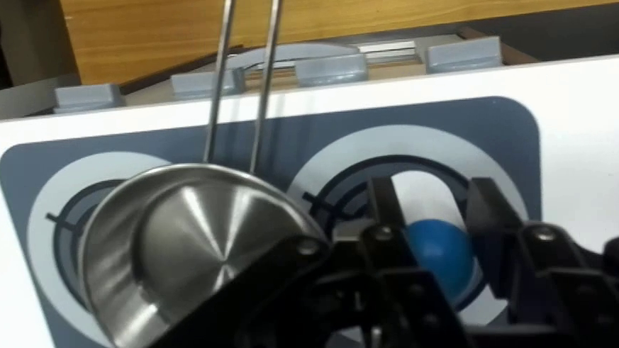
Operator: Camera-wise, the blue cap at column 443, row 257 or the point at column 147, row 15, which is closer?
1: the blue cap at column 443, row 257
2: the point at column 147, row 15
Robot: 1: the blue cap at column 443, row 257
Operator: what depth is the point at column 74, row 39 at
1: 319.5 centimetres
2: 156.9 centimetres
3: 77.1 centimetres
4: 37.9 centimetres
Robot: 3: 77.1 centimetres
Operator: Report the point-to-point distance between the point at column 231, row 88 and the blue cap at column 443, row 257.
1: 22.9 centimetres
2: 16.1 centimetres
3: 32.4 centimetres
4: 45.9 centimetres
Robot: 2: 16.1 centimetres
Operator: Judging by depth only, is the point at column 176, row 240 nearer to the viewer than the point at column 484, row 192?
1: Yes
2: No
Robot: 2: No
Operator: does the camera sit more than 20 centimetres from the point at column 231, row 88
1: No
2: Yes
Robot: 2: Yes
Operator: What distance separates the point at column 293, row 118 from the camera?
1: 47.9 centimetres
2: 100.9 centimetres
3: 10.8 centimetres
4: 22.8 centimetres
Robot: 4: 22.8 centimetres
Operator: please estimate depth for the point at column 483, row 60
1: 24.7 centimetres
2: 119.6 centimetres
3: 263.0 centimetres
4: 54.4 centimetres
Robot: 1: 24.7 centimetres
